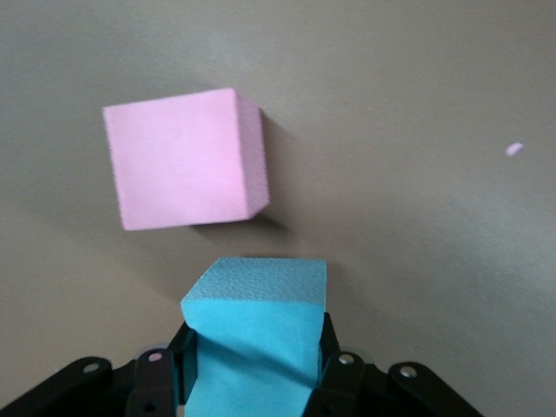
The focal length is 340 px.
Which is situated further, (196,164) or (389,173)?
(389,173)

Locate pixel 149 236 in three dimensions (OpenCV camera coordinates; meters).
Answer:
(-0.088, 0.017, 0.227)

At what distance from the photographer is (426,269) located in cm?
20.9

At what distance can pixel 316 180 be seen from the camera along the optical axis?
208mm

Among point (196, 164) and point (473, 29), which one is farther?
point (473, 29)

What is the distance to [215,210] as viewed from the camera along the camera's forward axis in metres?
0.157

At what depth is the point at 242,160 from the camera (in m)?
0.156

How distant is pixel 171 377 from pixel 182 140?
0.099m

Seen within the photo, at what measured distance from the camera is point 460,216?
0.661 ft

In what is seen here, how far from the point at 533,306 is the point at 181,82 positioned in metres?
0.258

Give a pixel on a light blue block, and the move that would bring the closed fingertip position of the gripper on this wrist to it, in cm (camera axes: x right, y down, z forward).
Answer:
[256,321], offset (0.1, -1.9, -3.2)

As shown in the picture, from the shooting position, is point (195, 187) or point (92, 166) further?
point (92, 166)

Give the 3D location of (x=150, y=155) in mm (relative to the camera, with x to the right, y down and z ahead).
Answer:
(-61, -26, 157)

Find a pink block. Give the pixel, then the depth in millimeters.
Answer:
(178, 161), 156 millimeters

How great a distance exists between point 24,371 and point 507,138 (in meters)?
0.372

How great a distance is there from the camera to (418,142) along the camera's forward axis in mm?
198

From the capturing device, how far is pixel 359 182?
205 mm

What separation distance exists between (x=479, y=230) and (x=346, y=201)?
8.2 cm

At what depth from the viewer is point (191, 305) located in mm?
135
